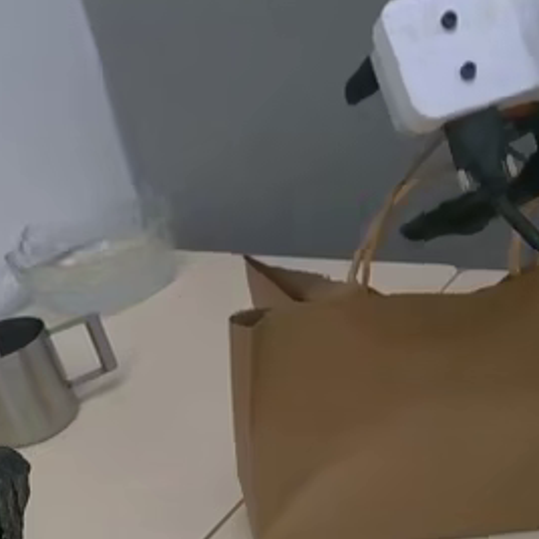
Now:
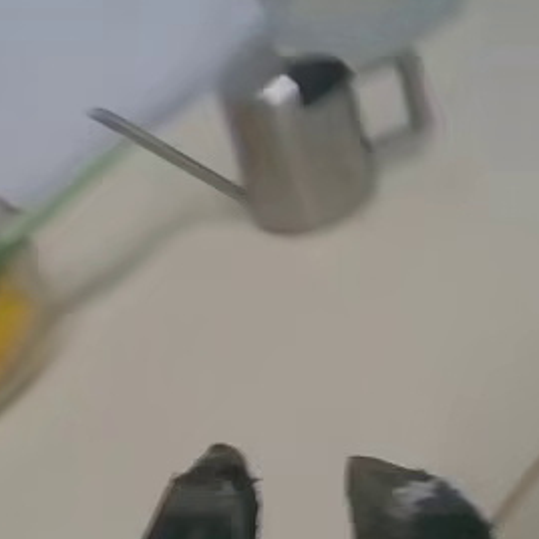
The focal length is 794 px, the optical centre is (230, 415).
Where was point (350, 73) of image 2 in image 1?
[46, 330]
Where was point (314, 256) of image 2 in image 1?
hidden
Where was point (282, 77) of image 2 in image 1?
out of view
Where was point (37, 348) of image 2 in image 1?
out of view
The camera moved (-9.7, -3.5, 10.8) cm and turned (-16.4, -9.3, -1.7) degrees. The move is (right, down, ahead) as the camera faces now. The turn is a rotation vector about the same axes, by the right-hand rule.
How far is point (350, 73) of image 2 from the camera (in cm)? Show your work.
Match in image 1: (46, 330)
Lens distortion: small
With the camera's turn undone = (46, 330) rotated by (16.4, 9.3, 1.7) degrees = (176, 87)
Disparity in x = 176 − 350 = -174 px
Pixels from centre = 176 − 230 = -54 px
Depth = (focal length × move right − pixels from centre × move ahead) / disparity = (794 × (-9.7) − (-54) × 10.8) / (-174) = (-7701.8 − (-583.2)) / (-174) = -7118.6 / (-174) = 40.9 cm
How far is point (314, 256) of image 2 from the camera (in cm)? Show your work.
Match in image 1: hidden, so can't triangulate
Depth by eye ≈ 42.4 cm
